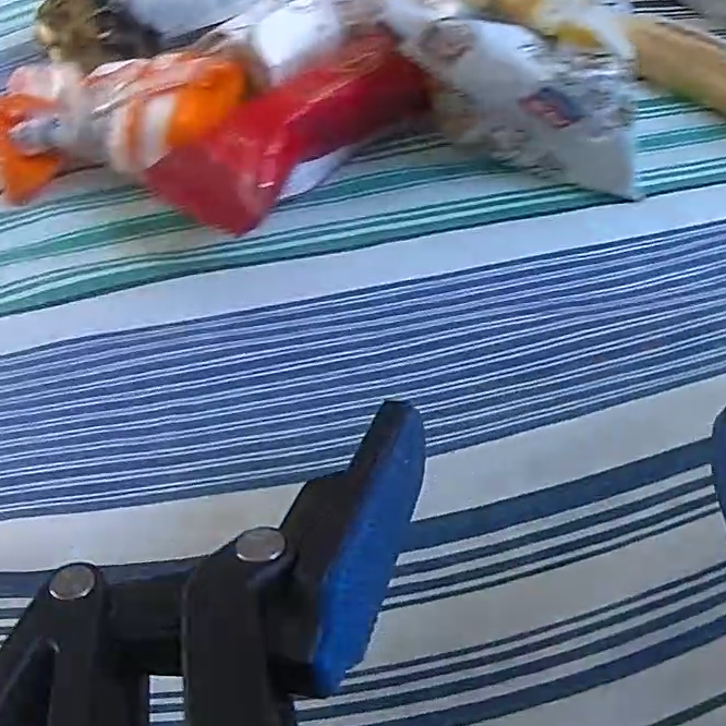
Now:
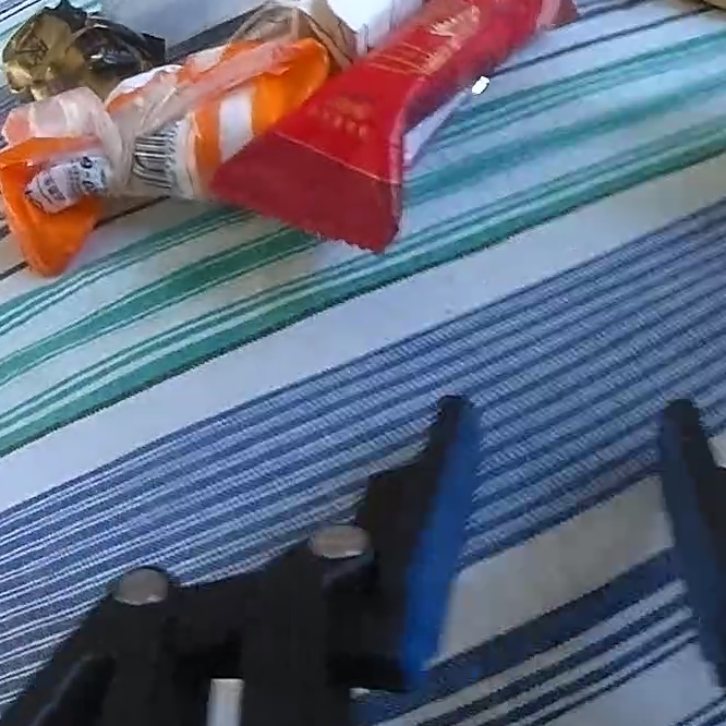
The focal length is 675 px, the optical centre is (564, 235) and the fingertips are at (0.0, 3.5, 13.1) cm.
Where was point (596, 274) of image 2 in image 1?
[419, 292]
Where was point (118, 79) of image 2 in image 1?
[110, 58]
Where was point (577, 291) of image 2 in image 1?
[398, 302]
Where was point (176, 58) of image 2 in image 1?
[166, 49]
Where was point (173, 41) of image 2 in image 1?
[167, 35]
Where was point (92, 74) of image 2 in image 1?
[98, 48]
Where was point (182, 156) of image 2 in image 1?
[116, 136]
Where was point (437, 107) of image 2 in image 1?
[326, 137]
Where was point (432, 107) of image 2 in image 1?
[318, 137]
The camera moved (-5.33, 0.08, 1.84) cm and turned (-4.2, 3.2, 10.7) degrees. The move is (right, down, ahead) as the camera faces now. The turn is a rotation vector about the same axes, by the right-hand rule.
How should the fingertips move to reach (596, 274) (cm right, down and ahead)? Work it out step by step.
In image 1: (419, 292)
Lens distortion: small
With the camera's turn undone = (419, 292) rotated by (4.2, -3.2, -10.7) degrees = (389, 273)
Shift in x = 389 - 596 = -207 px
Pixels from centre = 389 - 564 = -175 px
Depth = (focal length × move right - pixels from centre × move ahead) / shift = (675 × (-5.33) - (-175) × 1.84) / (-207) = (-3597.75 - (-322)) / (-207) = -3275.75 / (-207) = 15.8 cm
Right of the camera = (x - centre x) × depth / focal length = (596 - 564) × 15.8 / 675 = 0.7 cm
Down from the camera = (y - centre y) × depth / focal length = (274 - 235) × 15.8 / 675 = 0.9 cm
Offset = (right, down, depth) - fingertips = (0.7, 0.9, 15.8) - (0.0, 3.5, 13.1) = (0.7, -2.6, 2.7) cm
Between the fingers? no
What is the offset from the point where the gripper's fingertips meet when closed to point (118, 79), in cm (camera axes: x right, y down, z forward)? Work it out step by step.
In image 1: (110, 58)
Lens distortion: too large to triangulate
Depth ≈ 18.5 cm
Right of the camera ≈ -14.9 cm
Down from the camera ≈ -5.2 cm
Offset = (right, down, depth) - fingertips = (-14.9, -5.2, 18.5) - (0.0, 3.5, 13.1) = (-14.9, -8.7, 5.4) cm
Between the fingers? no
